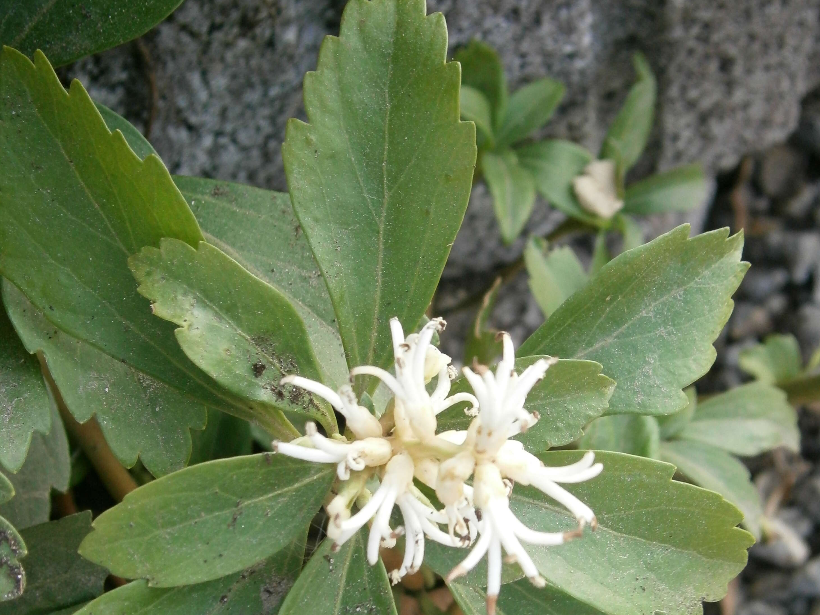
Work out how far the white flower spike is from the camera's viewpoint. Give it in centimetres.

About 18 cm.

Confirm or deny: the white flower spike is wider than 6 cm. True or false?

False.

